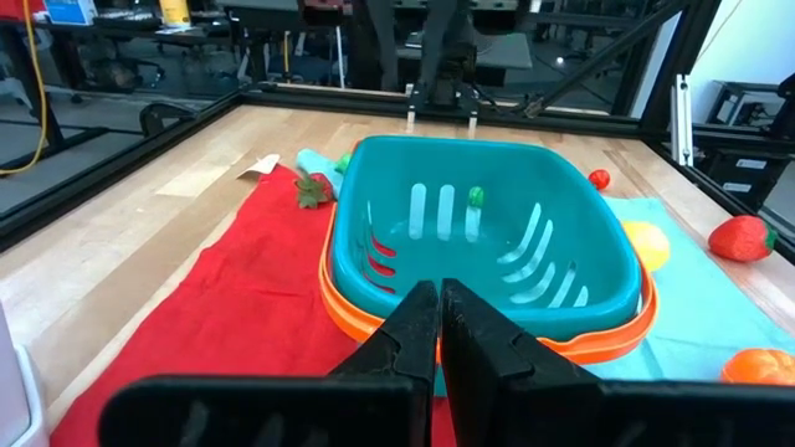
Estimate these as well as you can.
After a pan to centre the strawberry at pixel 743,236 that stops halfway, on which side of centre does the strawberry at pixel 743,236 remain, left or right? right
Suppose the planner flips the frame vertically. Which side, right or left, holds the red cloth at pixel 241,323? left
